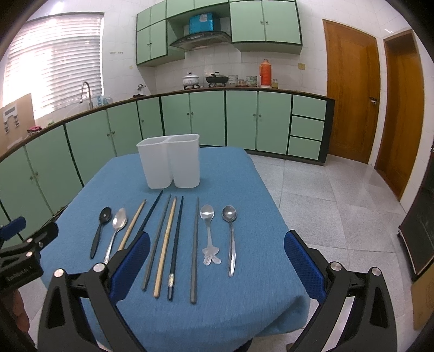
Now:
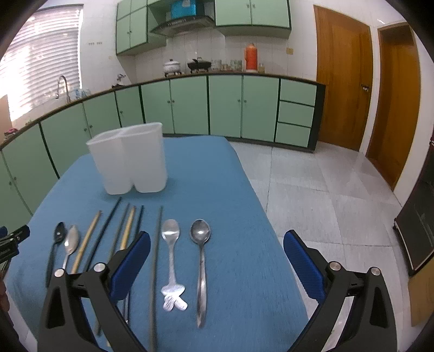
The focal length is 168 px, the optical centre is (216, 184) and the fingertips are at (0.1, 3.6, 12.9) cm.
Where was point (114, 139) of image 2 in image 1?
[161, 144]
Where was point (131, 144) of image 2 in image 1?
[175, 149]
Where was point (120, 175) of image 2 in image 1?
[163, 173]
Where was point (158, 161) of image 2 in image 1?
[196, 164]
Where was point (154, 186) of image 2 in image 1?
[191, 183]
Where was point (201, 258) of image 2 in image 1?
[231, 231]
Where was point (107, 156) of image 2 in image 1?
[153, 157]
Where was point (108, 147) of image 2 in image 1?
[155, 150]
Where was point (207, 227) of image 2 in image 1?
[234, 210]
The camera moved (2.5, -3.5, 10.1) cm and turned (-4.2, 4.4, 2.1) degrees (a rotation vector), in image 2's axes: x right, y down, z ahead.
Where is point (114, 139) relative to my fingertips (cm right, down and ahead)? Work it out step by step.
Same point in image 1: (161, 144)
Lens distortion: too large to triangulate
Estimated depth ≈ 24.3 cm
Right of the camera ≈ -17.9 cm
Down from the camera ≈ -7.9 cm
From the fingertips = (right, down, depth) − fingertips = (-17.9, -7.9, 24.3) − (0.1, 3.6, 12.9) = (-18.0, -11.5, 11.4) cm
Between the fingers? no
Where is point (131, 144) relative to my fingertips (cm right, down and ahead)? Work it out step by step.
Same point in image 1: (175, 149)
Lens distortion: too large to triangulate
Estimated depth ≈ 25.4 cm
Right of the camera ≈ -14.7 cm
Down from the camera ≈ -6.9 cm
From the fingertips = (right, down, depth) − fingertips = (-14.7, -6.9, 25.4) − (0.1, 3.6, 12.9) = (-14.8, -10.5, 12.5) cm
Between the fingers? no
